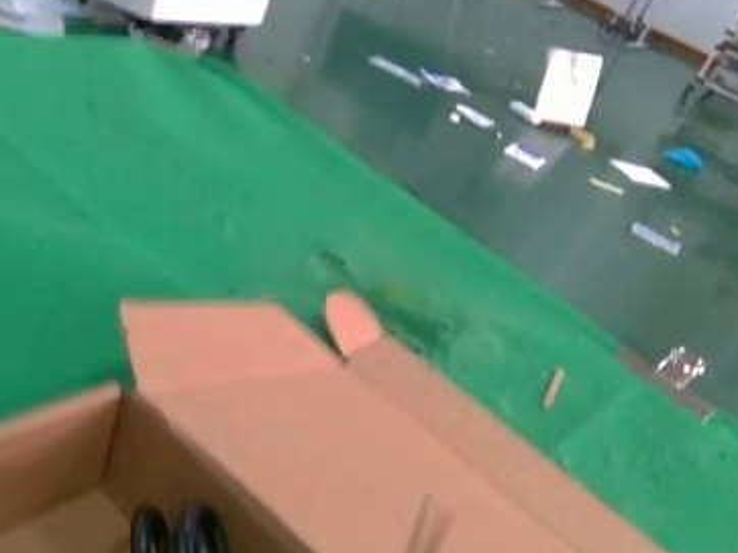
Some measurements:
<question>The point at (272, 456) is how far from the camera, in centimetres? Digits only.</question>
<answer>30.3</answer>
<question>I need to know: is the point at (586, 235) nearer the camera than the point at (471, 111) is? True or false?</question>
<answer>true</answer>
<question>Depth comparison between the point at (408, 343) and the point at (286, 62): which is farther?</question>
<answer>point at (286, 62)</answer>
<question>what is distance between the point at (286, 62) and the point at (586, 235)
I need it in centimetres. Digits only.</question>
<answer>142.5</answer>
<question>How much larger is the depth of the point at (339, 205) than that of the point at (347, 521), in centimetres? Digits only.</question>
<answer>34.2</answer>
<question>Calculate the distance from the point at (471, 111) to the point at (347, 521). I need it in centimetres. Digits only.</question>
<answer>371.6</answer>
<question>What's the straight distance from the point at (408, 343) over to the point at (339, 205), in centimetres? Digits only.</question>
<answer>17.2</answer>
